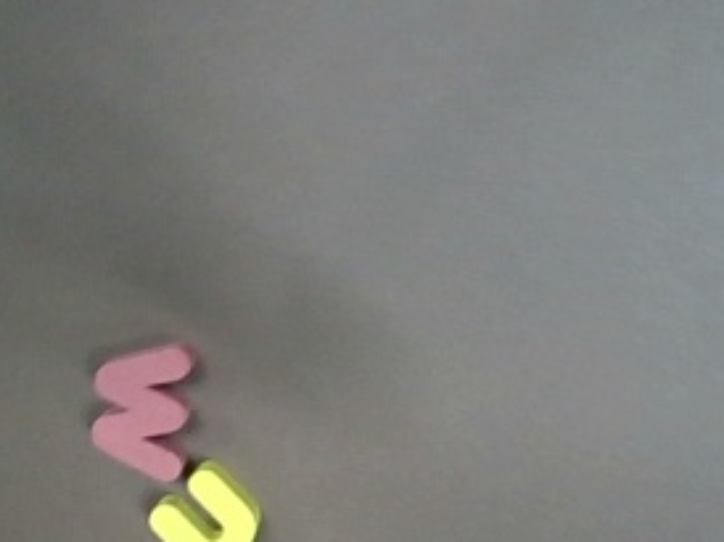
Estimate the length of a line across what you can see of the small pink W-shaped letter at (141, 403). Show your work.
Actual size ≈ 3.2 cm
Edge pixels: (136, 470), (145, 351)
Apparent size = √((145 - 136)² + (470 - 351)²) = 119 px
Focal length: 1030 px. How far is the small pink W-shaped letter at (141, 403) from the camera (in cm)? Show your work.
Distance from the camera = focal length × actual size / apparent size = 1030 × 3.2 / 119 = 27.7 cm
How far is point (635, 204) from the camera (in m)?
0.255
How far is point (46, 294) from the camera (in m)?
0.267
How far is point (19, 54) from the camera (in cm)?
25.7
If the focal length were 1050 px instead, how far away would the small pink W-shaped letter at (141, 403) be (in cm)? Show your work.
Distance from the camera = focal length × actual size / apparent size = 1050 × 3.2 / 119 = 28.2 cm
